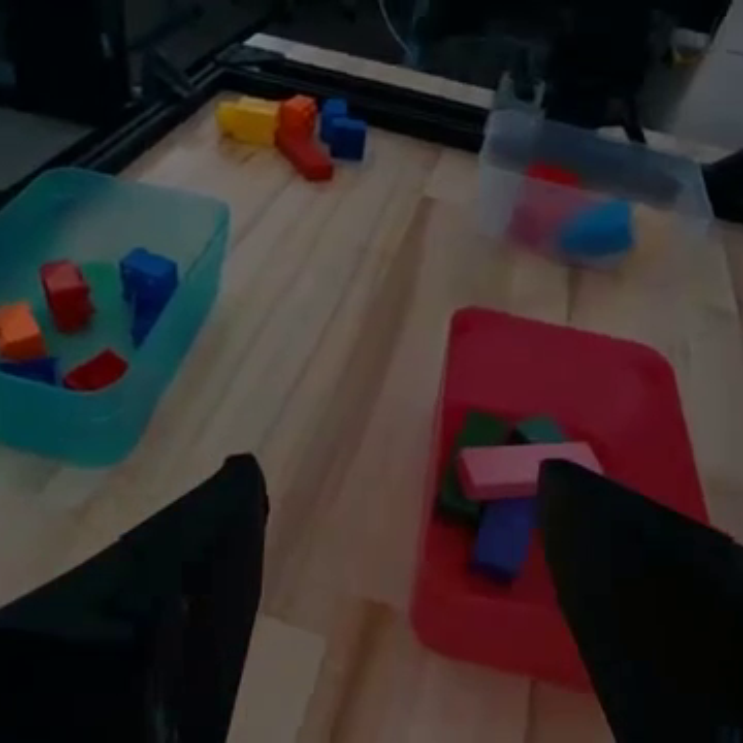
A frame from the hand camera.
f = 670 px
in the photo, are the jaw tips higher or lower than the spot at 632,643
higher

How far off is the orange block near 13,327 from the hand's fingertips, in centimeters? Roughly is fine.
33 cm

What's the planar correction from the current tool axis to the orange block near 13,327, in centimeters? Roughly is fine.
left 20 cm and down 4 cm

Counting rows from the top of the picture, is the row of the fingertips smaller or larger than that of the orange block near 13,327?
larger

